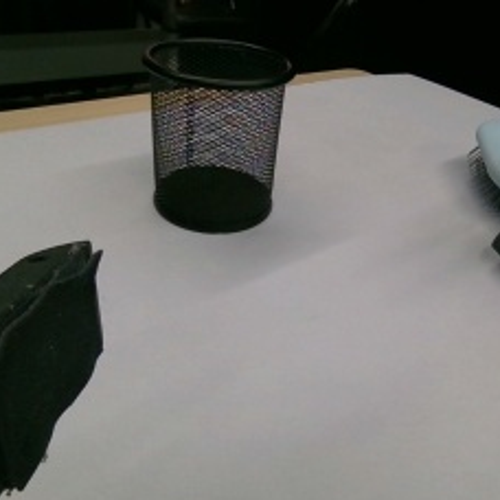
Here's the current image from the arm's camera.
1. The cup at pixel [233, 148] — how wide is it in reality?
Approximately 2.9 in.
